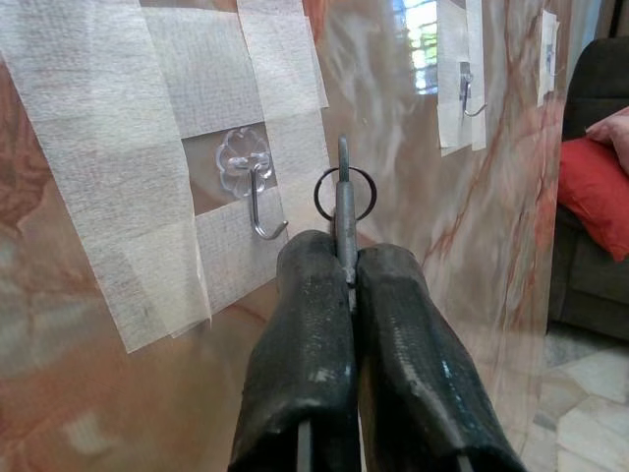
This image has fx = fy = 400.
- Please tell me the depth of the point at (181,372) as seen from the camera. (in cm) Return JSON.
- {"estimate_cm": 12.2}
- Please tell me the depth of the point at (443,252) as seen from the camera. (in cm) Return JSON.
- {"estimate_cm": 28.1}
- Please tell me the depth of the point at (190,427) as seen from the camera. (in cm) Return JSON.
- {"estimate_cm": 12.7}
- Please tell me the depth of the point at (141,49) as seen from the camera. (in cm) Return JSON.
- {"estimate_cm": 10.2}
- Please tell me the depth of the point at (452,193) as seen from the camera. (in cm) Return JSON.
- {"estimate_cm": 28.1}
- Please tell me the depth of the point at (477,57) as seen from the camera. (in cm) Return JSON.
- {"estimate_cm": 28.7}
